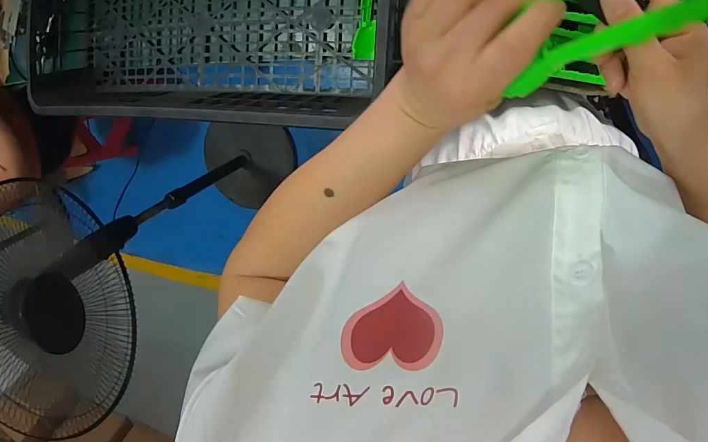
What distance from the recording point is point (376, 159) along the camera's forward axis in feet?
0.925

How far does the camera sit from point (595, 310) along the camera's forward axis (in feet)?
0.557

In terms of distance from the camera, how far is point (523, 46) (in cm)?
17.6

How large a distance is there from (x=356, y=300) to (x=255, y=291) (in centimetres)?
11.0

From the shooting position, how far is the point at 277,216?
324 mm

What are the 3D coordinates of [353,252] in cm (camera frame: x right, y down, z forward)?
(0.0, 1.8, 24.7)

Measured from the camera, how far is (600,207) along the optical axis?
19.4 centimetres

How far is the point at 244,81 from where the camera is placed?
1.798 feet

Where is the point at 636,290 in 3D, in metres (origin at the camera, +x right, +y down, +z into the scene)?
(0.137, 0.039, 0.177)

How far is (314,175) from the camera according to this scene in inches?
12.24

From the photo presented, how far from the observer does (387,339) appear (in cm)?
19.5

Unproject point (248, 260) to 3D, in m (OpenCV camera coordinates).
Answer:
(-0.082, 0.032, 0.324)

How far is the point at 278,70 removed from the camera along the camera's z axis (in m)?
0.531
